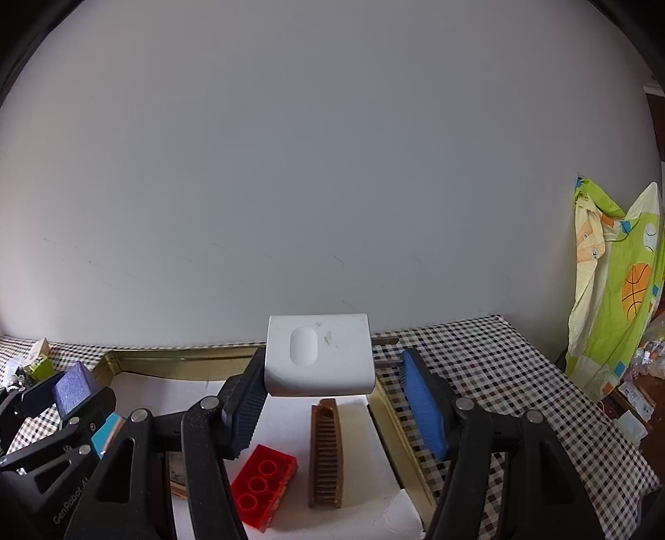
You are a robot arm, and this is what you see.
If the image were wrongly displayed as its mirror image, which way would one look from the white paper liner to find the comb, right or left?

left

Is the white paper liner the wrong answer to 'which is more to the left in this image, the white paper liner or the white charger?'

no

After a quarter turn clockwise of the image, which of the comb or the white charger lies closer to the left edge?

the comb

